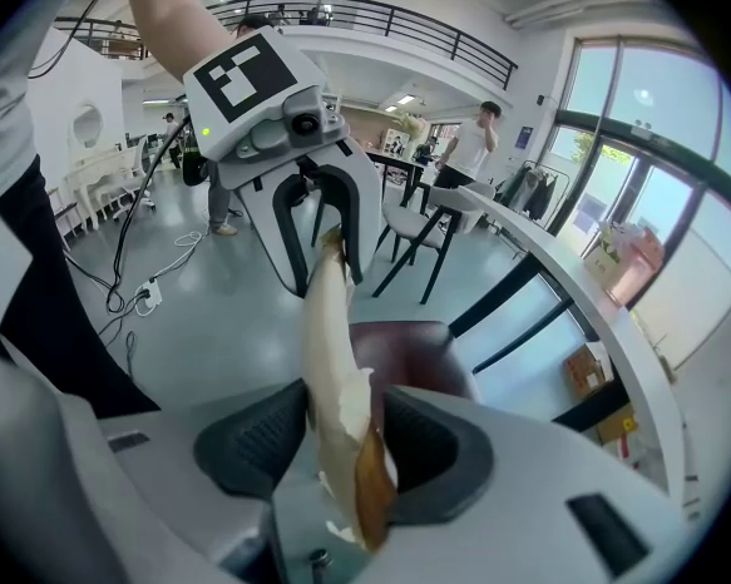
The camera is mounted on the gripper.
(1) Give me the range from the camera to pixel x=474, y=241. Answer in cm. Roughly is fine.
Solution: 250 cm
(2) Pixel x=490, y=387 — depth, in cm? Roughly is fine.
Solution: 91 cm
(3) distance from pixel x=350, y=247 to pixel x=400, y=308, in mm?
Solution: 1054 mm
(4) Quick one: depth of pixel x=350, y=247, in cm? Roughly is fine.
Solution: 14 cm
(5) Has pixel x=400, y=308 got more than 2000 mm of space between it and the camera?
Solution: nope
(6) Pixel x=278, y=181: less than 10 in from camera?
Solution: yep
